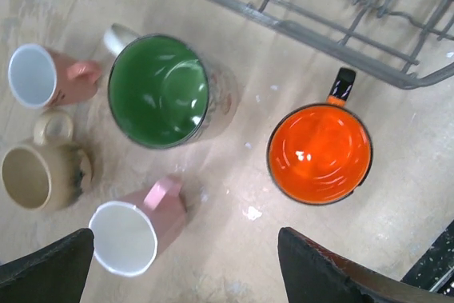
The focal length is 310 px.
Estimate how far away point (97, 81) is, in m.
0.419
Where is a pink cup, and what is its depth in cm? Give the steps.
Location: (46, 78)
Edge pixels: (44, 106), (60, 52)
Span in the image = √((60 − 44)² + (106 − 52)²) = 56 px
Real span ≈ 6.4 cm
Distance from the camera = focal length × real span ÷ span in the image = 310 × 6.4 ÷ 56 = 35.4 cm
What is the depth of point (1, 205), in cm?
53.5
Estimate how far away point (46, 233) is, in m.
0.512
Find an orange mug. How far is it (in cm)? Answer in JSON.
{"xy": [320, 146], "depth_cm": 34.0}
